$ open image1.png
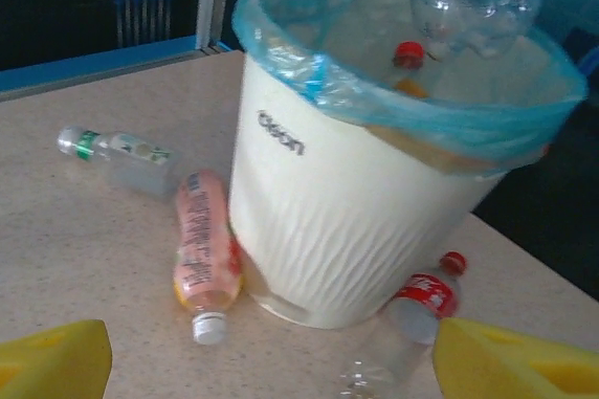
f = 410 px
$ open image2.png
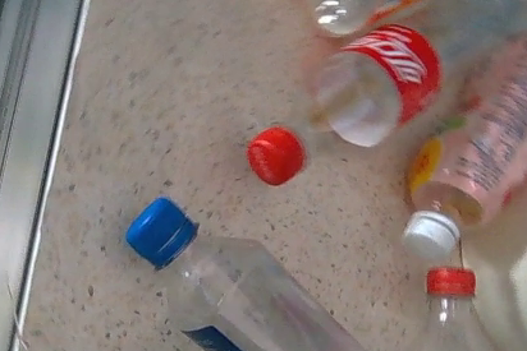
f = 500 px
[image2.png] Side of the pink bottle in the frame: right.
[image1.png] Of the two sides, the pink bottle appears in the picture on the left.
